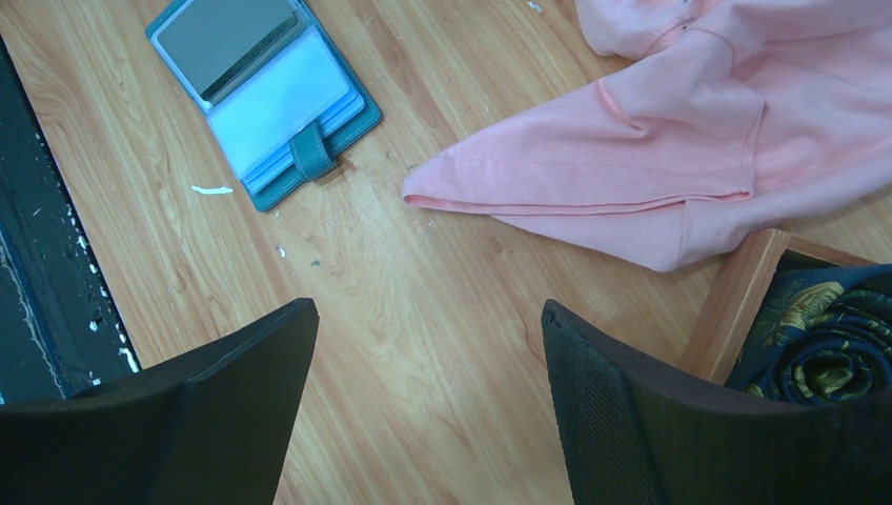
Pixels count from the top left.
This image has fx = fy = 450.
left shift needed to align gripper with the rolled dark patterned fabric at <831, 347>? no
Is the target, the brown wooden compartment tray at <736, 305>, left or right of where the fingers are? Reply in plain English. Relative to the gripper, the brown wooden compartment tray at <736, 305> is on the right.
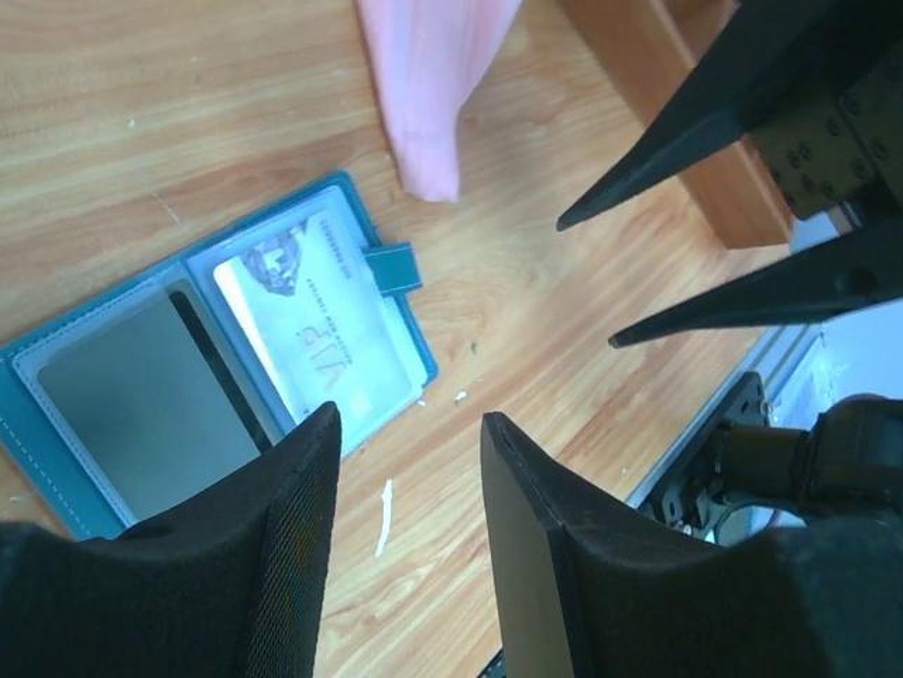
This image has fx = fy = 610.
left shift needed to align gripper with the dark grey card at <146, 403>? yes
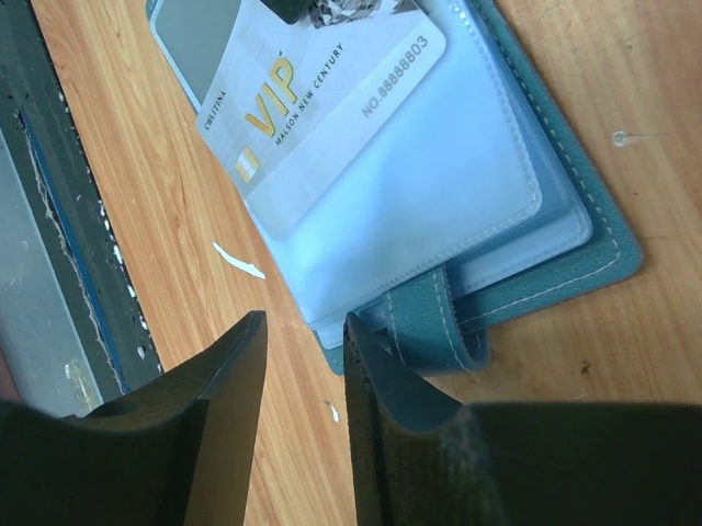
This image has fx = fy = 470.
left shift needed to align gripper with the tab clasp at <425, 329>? no
